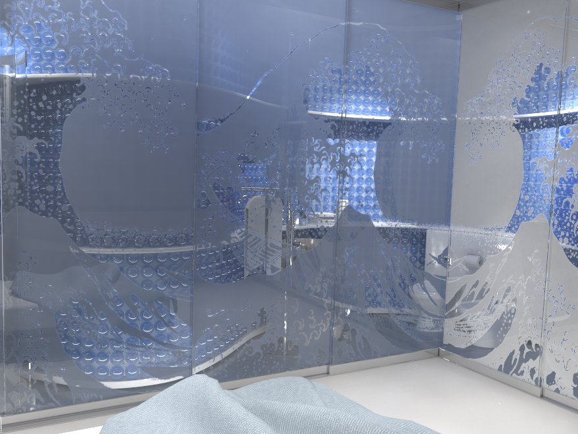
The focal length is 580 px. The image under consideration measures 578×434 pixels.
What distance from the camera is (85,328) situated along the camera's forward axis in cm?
332

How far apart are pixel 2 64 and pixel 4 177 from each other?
0.58 m

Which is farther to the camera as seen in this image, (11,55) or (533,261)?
(533,261)

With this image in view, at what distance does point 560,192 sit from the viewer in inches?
148

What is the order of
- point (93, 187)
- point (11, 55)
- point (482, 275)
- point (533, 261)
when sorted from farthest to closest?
point (482, 275) > point (533, 261) > point (93, 187) > point (11, 55)

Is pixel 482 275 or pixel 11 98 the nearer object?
pixel 11 98

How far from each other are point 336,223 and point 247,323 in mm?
934

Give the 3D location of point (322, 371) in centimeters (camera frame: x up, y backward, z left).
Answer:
(-110, -415, -24)

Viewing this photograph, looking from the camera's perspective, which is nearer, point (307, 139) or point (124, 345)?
point (124, 345)

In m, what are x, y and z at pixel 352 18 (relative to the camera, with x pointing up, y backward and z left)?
(1.35, -3.99, -0.43)

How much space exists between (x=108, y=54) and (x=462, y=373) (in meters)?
3.26

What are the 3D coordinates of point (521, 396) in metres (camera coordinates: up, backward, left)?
(-1.20, -3.90, -1.55)

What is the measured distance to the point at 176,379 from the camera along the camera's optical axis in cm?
363

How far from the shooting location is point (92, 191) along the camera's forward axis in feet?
10.7

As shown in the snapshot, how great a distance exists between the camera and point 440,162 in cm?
451

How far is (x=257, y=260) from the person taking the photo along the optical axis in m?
3.81

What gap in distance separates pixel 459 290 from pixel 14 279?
3.11 m

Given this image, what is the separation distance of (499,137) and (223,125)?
77.2 inches

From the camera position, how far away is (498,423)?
3.45 meters

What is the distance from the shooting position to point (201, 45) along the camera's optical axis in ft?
11.5

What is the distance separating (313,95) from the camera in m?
3.92

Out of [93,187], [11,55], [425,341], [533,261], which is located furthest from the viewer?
[425,341]

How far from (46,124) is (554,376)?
137 inches
